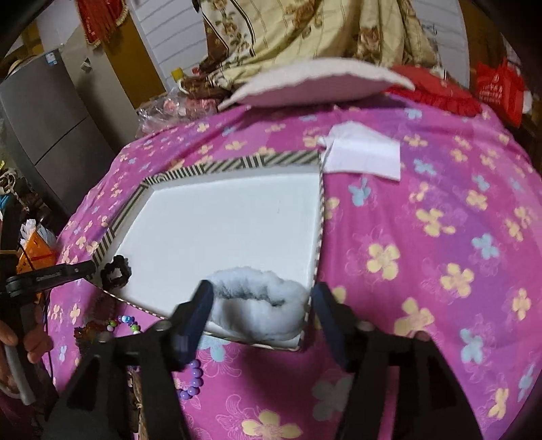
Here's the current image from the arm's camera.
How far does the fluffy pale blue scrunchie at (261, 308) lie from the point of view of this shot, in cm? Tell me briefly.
I'd estimate 14 cm.
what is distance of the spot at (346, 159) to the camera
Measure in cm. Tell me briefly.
26 cm, roughly.
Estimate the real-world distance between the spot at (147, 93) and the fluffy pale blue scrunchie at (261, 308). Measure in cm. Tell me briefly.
I get 148 cm.
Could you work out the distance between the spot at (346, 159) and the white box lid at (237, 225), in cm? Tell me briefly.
I'd say 17 cm.
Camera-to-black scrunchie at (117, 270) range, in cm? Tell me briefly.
About 27 cm from the camera.
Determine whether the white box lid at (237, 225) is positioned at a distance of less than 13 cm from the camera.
no
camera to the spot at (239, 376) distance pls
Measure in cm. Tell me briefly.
The depth is 14 cm.
